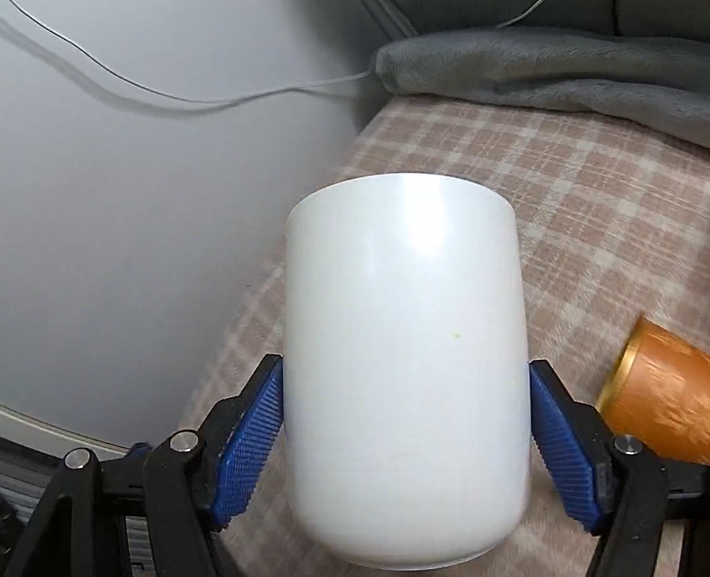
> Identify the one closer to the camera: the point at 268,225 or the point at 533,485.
the point at 533,485
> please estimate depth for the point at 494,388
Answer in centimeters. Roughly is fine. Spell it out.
eight centimetres
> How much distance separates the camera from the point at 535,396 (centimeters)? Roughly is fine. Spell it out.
nine centimetres
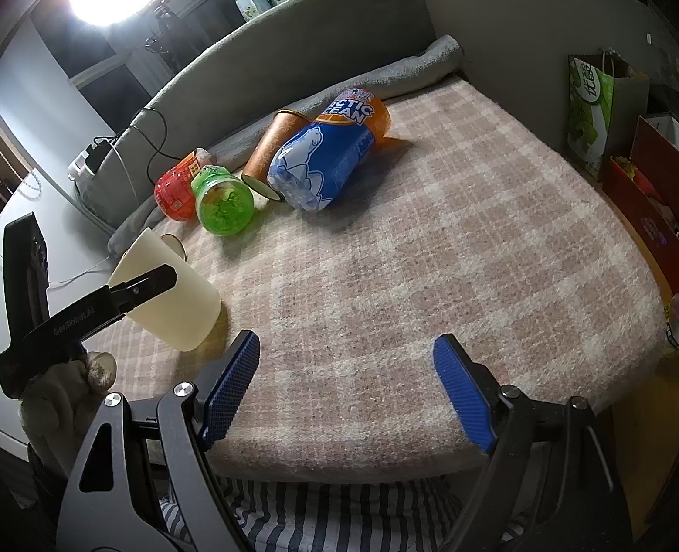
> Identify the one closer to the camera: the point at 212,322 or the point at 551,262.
the point at 551,262
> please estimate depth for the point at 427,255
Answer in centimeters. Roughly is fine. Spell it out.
seventeen centimetres
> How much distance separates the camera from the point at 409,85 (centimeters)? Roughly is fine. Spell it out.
twenty-seven centimetres
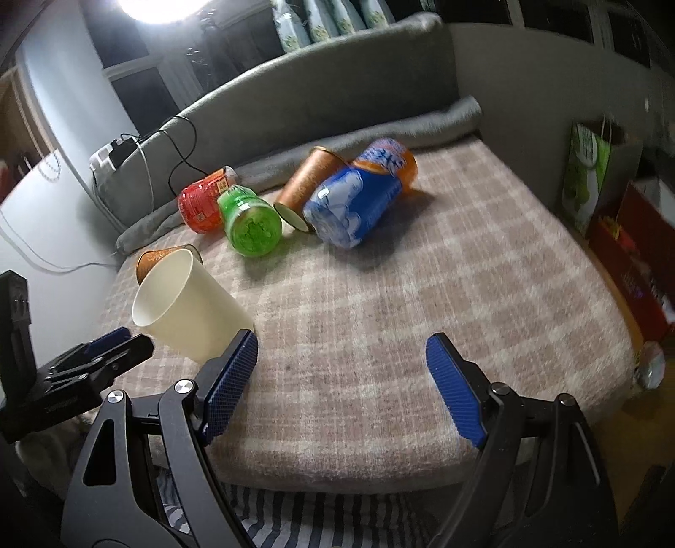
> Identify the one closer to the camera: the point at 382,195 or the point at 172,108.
the point at 382,195
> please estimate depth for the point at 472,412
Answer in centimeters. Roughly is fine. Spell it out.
seven centimetres
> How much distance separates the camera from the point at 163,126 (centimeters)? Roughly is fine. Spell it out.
thirty-six centimetres
